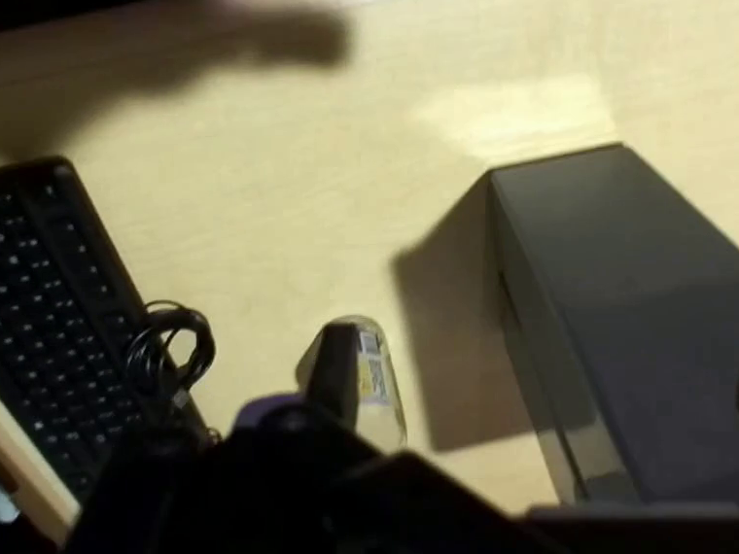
**Question:** point (363, 114) further than 1 m from cam
True or false?
**Answer:** false

**Question:** what is distance between point (365, 342) and point (363, 114)
In m, please. Number only.
**Answer:** 0.19

**Question:** Measure point (544, 84) to point (110, 363), straight line. In m, please. Number only.
**Answer:** 0.41

**Question:** Order point (110, 363) and point (67, 101) by distance to the camera: which is closest?
**Answer:** point (67, 101)

